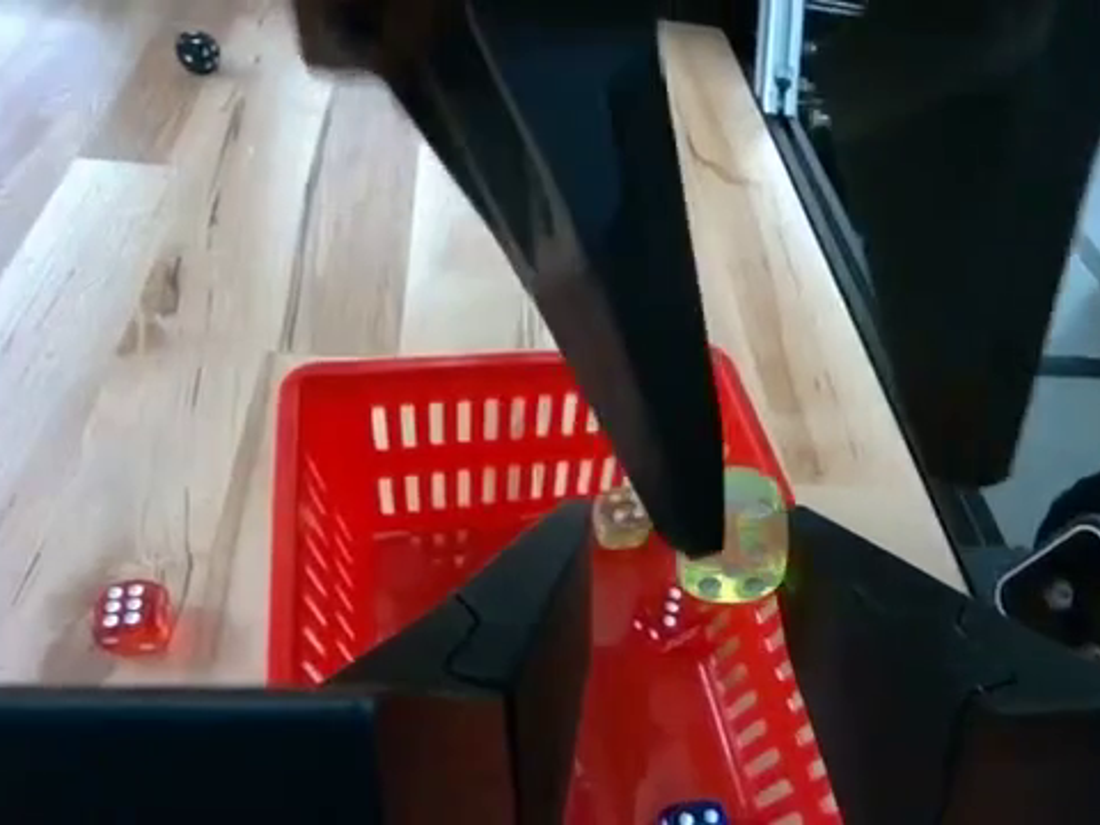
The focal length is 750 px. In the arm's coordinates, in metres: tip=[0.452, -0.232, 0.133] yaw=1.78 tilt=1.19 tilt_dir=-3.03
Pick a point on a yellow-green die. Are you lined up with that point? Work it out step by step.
Yellow-green die: pixel (732, 551)
Where the gripper would land if lowered straight down: (685, 547)
Error right in the image: about 0.002 m
Error up in the image: about -0.010 m
Image right, in the arm's axes = (cos(yaw), sin(yaw)) = (cos(1.78), sin(1.78)) = (-0.208, 0.978)
Image up, in the arm's axes = (-sin(yaw), cos(yaw)) = (-0.978, -0.208)
Move = error right * image right + error up * image up = 0.002 * (-0.208, 0.978) + (-0.010) * (-0.978, -0.208) = (0.009, 0.004) m
Goal = tip + move = (0.452, -0.232) + (0.009, 0.004) = (0.461, -0.228) m
Distance to move = sqrt(0.009^2 + 0.004^2) = 0.010 m
Lined up (within 0.02 m)? 0.010 < 0.02, so yes
